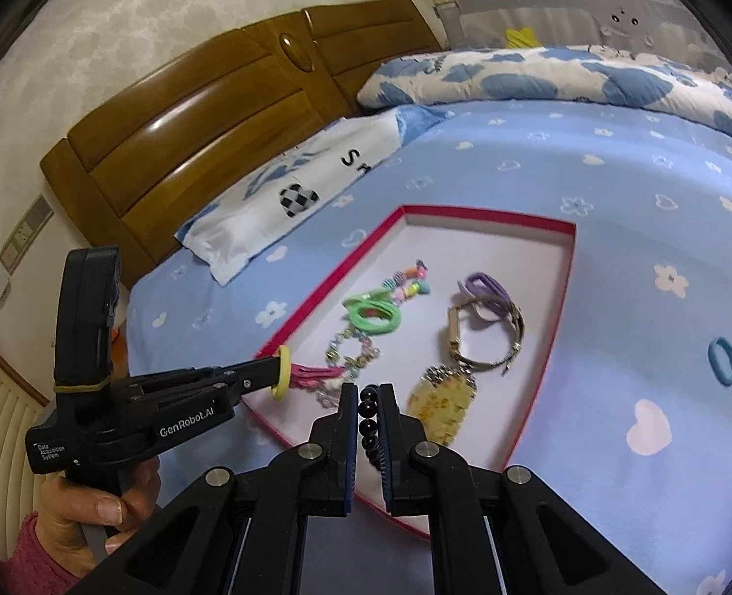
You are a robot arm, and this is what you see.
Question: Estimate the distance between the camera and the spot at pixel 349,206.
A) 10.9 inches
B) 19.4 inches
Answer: B) 19.4 inches

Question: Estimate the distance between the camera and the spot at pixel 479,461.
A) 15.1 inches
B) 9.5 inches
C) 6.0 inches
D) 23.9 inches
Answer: C) 6.0 inches

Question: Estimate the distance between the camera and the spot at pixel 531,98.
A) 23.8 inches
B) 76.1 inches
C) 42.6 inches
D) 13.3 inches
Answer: A) 23.8 inches

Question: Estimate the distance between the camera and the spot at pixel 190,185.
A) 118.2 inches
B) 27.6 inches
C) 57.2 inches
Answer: B) 27.6 inches

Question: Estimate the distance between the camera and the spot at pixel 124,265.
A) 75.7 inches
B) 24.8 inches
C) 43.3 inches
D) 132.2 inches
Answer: B) 24.8 inches

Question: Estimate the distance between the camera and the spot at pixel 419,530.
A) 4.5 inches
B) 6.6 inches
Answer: A) 4.5 inches

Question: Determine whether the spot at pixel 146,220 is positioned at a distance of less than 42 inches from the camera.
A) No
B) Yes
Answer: B) Yes

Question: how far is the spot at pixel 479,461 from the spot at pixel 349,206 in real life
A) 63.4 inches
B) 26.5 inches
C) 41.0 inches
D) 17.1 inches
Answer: D) 17.1 inches

